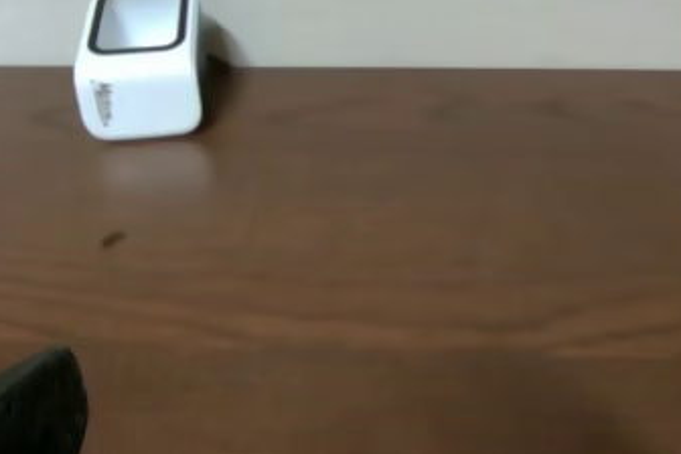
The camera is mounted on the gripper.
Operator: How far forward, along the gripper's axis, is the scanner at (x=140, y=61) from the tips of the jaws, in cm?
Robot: About 39.4cm.
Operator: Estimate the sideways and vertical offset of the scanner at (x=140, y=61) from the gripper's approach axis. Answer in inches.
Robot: 7.7in to the left, 2.4in down.
